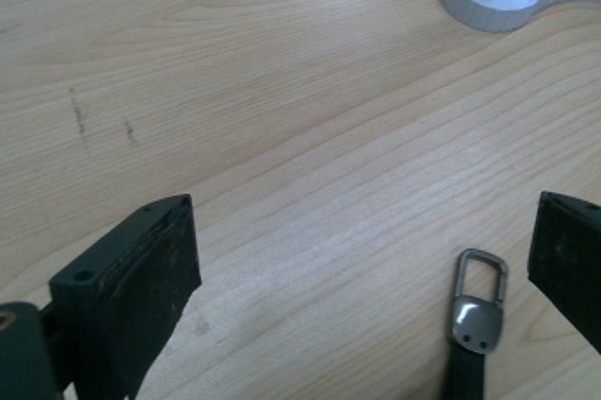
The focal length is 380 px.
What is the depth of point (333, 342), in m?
0.156
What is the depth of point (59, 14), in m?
0.215
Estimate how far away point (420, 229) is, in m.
0.176
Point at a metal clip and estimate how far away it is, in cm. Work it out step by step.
Location: (480, 314)
Endpoints: (473, 351), (484, 253)
Apparent size = sqrt((484 - 473)**2 + (351 - 253)**2) = 99 px
Actual size ~ 4.2 cm
Depth = focal length * actual size / apparent size = 380 * 4.2 / 99 = 16.1 cm
